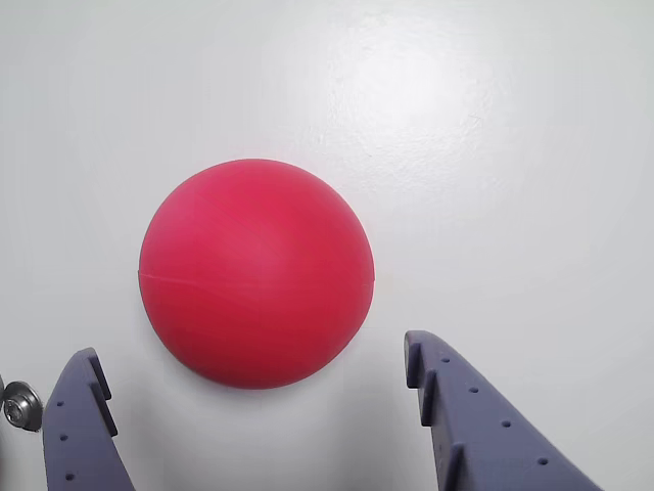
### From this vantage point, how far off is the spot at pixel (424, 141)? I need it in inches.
About 7.1 inches.

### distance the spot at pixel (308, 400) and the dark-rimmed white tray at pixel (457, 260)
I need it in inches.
I don't see any dark-rimmed white tray in this image.

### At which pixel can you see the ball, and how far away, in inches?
(257, 273), 5.0 inches

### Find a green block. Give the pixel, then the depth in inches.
There isn't a green block in this view.

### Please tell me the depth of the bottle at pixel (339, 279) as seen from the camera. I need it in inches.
I can't see the bottle here.

